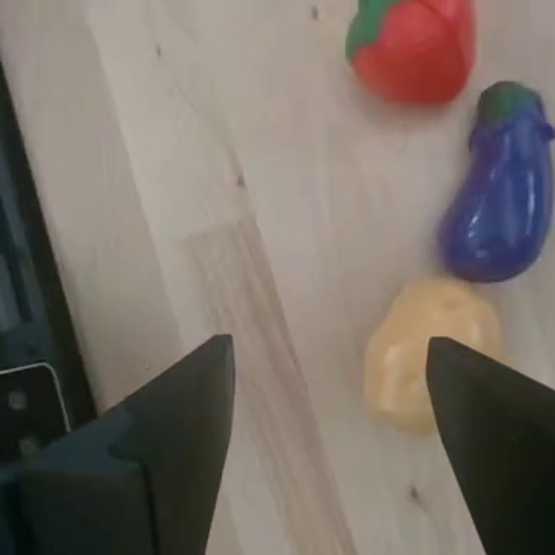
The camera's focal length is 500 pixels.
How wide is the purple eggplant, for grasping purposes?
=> 2.8cm.
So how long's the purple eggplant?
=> 6.7cm.
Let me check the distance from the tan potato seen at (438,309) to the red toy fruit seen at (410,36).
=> 8.8cm.
